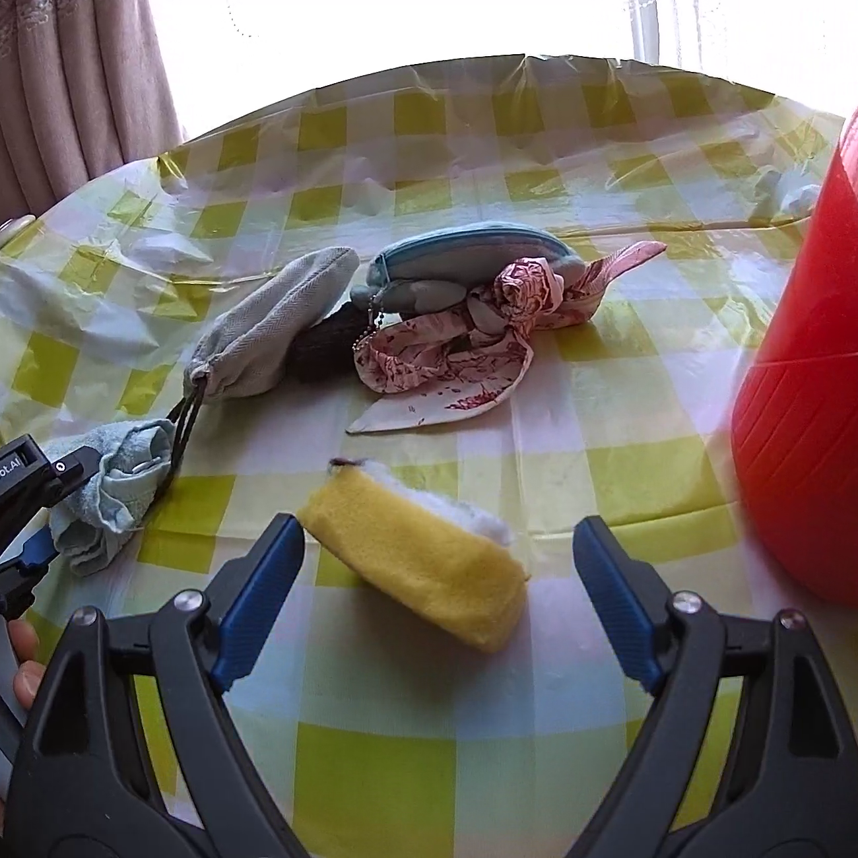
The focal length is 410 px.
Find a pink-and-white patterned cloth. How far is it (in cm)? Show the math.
Pixel: (450, 364)
Edge pixels: (481, 287), (524, 373)
Size in pixels = √((524 - 481)² + (373 - 287)²) = 96 px
Physical size ≈ 4.8 cm
Depth = focal length × physical size / size in pixels = 410 × 4.8 / 96 = 20.5 cm
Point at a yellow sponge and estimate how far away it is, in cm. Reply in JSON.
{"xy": [453, 576], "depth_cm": 10.2}
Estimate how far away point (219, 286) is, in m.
0.331
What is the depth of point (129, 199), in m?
0.317
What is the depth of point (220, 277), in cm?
33.6
